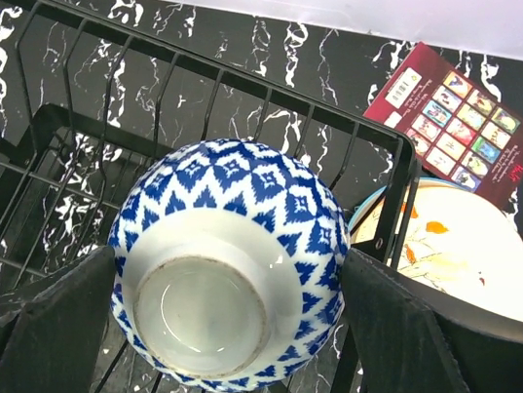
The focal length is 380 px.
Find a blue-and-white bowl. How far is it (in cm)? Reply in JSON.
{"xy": [229, 237], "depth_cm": 13.3}
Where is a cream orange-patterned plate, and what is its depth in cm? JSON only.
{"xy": [465, 251], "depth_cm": 41.3}
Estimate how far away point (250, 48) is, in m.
0.464
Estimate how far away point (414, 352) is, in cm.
8.8
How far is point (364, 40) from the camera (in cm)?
48.1
